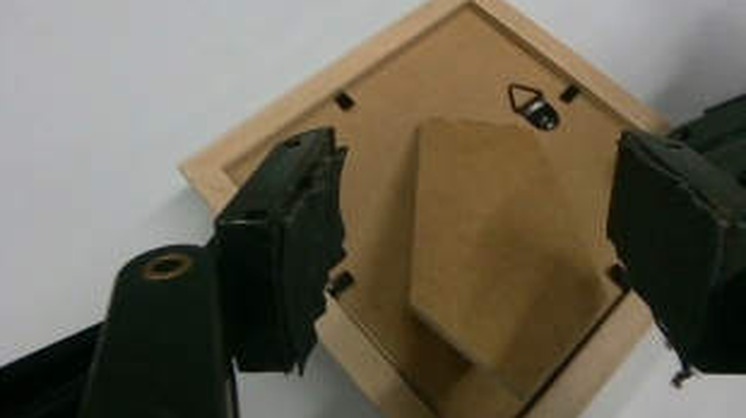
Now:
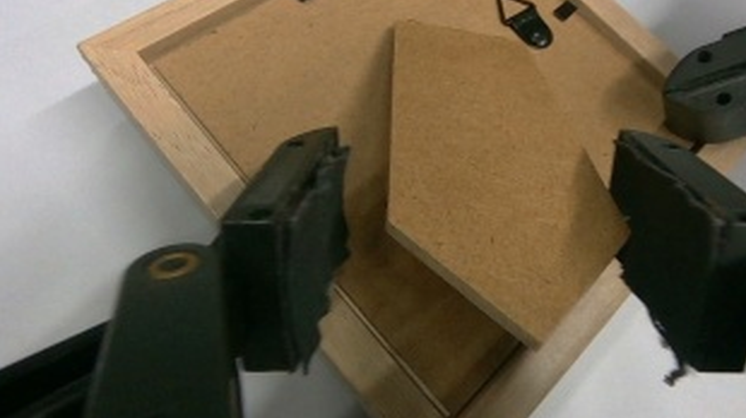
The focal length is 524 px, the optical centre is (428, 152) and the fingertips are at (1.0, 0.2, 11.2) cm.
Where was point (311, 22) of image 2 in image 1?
[353, 128]
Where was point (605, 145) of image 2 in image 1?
[597, 219]
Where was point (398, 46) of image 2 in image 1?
[423, 145]
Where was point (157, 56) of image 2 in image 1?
[236, 169]
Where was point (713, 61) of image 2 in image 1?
[692, 137]
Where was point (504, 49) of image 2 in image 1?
[513, 137]
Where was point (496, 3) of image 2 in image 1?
[508, 94]
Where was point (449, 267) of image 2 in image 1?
[455, 337]
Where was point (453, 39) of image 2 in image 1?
[470, 132]
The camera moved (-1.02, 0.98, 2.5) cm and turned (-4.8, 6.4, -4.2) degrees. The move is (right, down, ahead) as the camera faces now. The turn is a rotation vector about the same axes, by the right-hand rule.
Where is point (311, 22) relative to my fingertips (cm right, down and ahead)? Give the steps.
Same point in image 1: (353, 128)
Lens distortion: small
Corrected for the turn = (353, 128) rotated by (4.8, -6.4, 4.2) degrees = (295, 75)
Disparity in y = 75 - 22 = 53 px
Pixels from centre = 75 - 152 = -77 px
Depth = (focal length * move down - pixels from centre * move ahead) / disparity = (524 * 0.98 - (-77) * 2.5) / 53 = (513.52 - (-192.5)) / 53 = 706.02 / 53 = 13.3 cm
Right of the camera = (x - centre x) * depth / focal length = (311 - 428) * 13.3 / 524 = -3.0 cm
Down from the camera = (y - centre y) * depth / focal length = (22 - 152) * 13.3 / 524 = -3.3 cm
Offset = (right, down, depth) - fingertips = (-3.0, -3.3, 13.3) - (1.0, 0.2, 11.2) = (-4.0, -3.5, 2.1) cm
Would closing now pinch that exact spot? no
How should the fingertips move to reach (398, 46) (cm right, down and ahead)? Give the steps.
Same point in image 1: (423, 145)
Lens distortion: small
Corrected for the turn = (423, 145) rotated by (4.8, -6.4, 4.2) degrees = (366, 98)
Disparity in y = 98 - 46 = 52 px
Pixels from centre = 98 - 152 = -54 px
Depth = (focal length * move down - pixels from centre * move ahead) / disparity = (524 * 0.98 - (-54) * 2.5) / 52 = (513.52 - (-135)) / 52 = 648.52 / 52 = 12.5 cm
Right of the camera = (x - centre x) * depth / focal length = (398 - 428) * 12.5 / 524 = -0.7 cm
Down from the camera = (y - centre y) * depth / focal length = (46 - 152) * 12.5 / 524 = -2.5 cm
Offset = (right, down, depth) - fingertips = (-0.7, -2.5, 12.5) - (1.0, 0.2, 11.2) = (-1.7, -2.7, 1.3) cm
Would closing now pinch that exact spot? no
